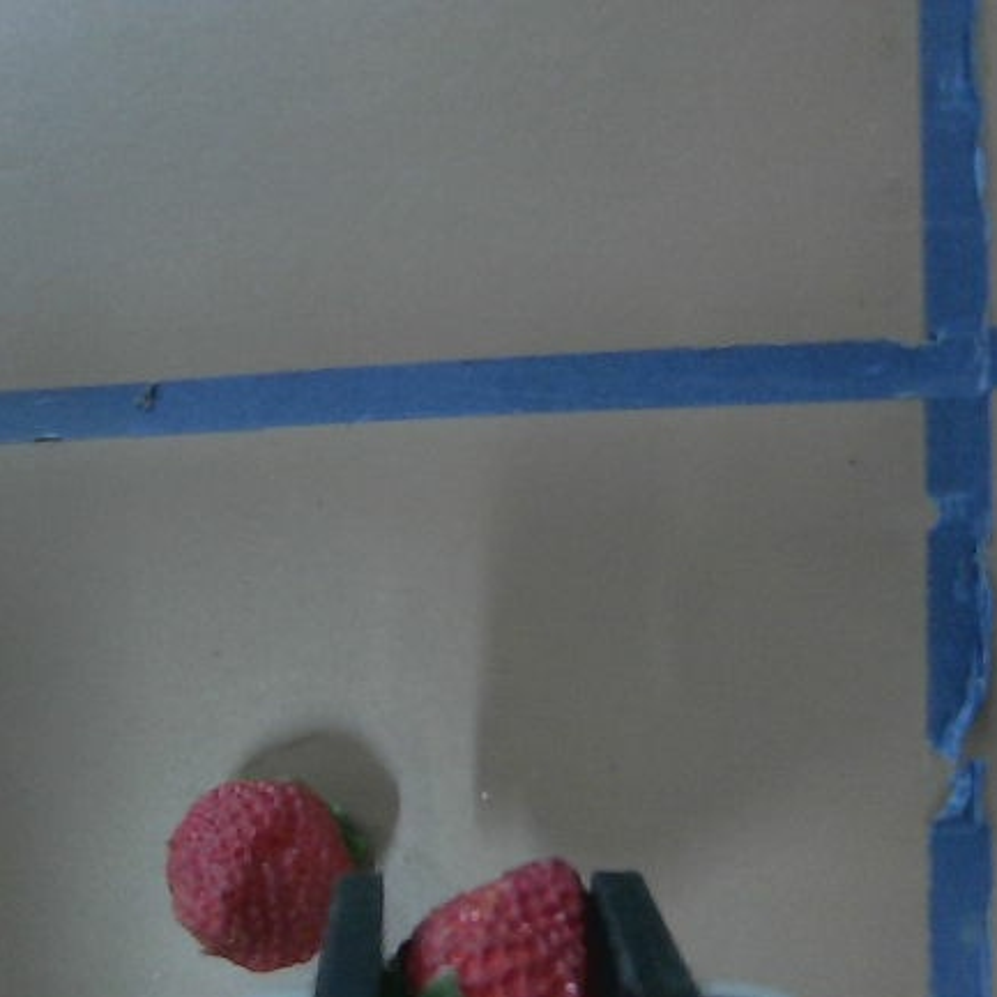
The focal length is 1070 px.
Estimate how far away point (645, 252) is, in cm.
18.0
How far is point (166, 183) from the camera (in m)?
0.20
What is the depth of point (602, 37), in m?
0.18
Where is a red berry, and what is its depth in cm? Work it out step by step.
Location: (256, 853)
Edges: (220, 953), (291, 781)
Span in the image = sqrt((291 - 220)^2 + (953 - 781)^2) = 186 px
True span: about 2.9 cm
Depth = focal length * true span / span in the image = 1070 * 2.9 / 186 = 16.7 cm
